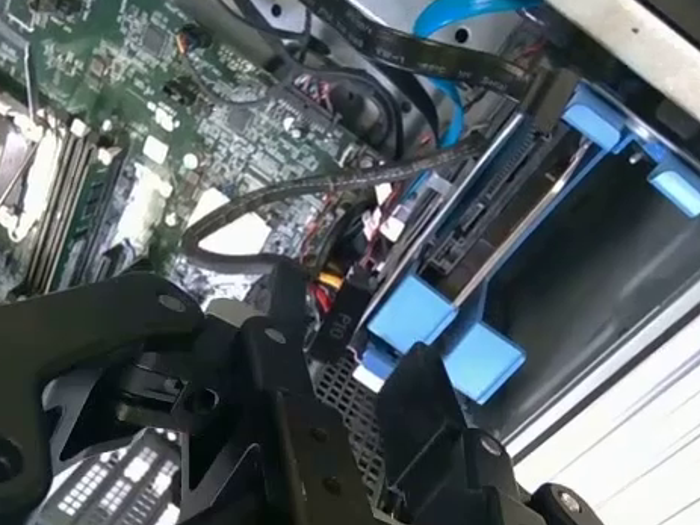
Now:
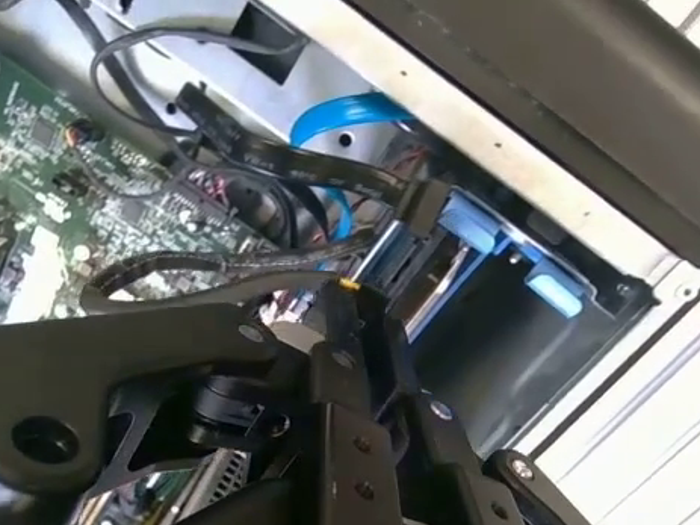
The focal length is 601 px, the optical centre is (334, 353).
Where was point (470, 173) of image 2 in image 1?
[600, 62]
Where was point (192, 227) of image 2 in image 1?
[296, 134]
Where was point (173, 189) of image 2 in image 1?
[278, 95]
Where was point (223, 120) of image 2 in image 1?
[352, 15]
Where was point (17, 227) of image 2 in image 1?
[130, 137]
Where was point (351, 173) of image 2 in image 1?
[479, 64]
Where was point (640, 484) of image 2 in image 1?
out of view
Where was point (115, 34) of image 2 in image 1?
out of view
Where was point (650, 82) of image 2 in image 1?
out of view
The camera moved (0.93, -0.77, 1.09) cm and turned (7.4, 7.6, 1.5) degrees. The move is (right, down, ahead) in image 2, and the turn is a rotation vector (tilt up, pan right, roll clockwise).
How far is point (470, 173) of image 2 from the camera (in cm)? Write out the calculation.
In image 1: (600, 62)
Lens distortion: small
Corrected for the turn = (600, 62) rotated by (-7.4, -7.6, -1.5) degrees = (493, 158)
Disparity in x = 493 - 470 = 23 px
Pixels from centre = 493 - 334 = 159 px
Depth = (focal length * move right - pixels from centre * move ahead) / disparity = (601 * 0.93 - 159 * 1.09) / 23 = (558.93 - 173.31) / 23 = 385.62 / 23 = 16.8 cm
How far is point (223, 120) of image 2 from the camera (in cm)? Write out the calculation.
In image 1: (352, 15)
Lens distortion: small
Corrected for the turn = (352, 15) rotated by (-7.4, -7.6, -1.5) degrees = (266, 110)
Disparity in x = 266 - 223 = 43 px
Pixels from centre = 266 - 334 = -68 px
Depth = (focal length * move right - pixels from centre * move ahead) / disparity = (601 * 0.93 - (-68) * 1.09) / 43 = (558.93 - (-74.12)) / 43 = 633.05 / 43 = 14.7 cm
